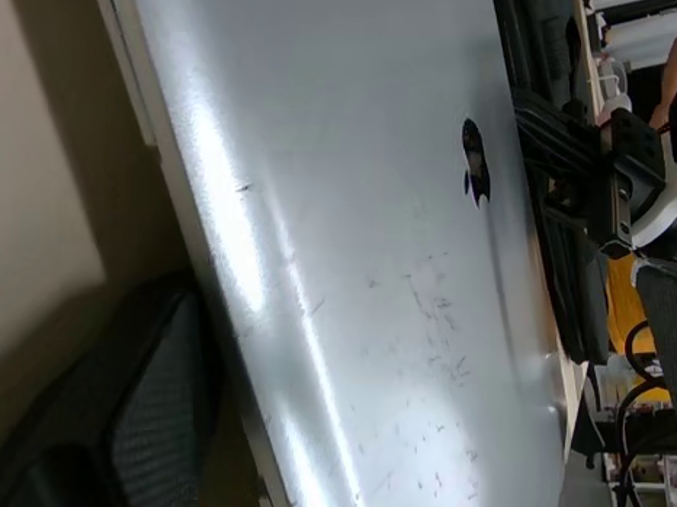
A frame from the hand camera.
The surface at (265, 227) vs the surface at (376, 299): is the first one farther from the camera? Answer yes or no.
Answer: No.
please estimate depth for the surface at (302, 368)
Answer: Approx. 83 millimeters.
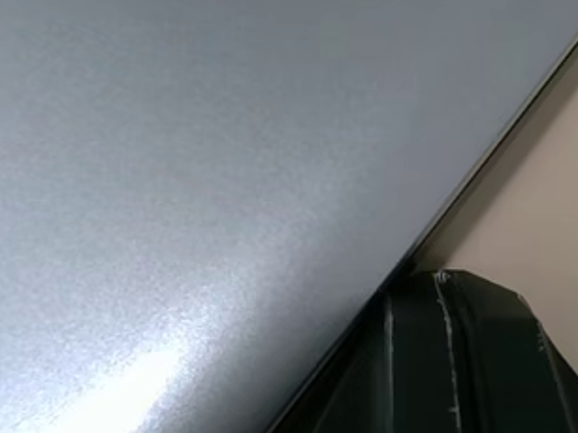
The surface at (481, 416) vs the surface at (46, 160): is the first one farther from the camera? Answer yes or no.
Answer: No.
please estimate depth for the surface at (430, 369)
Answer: Approx. 67 millimeters.
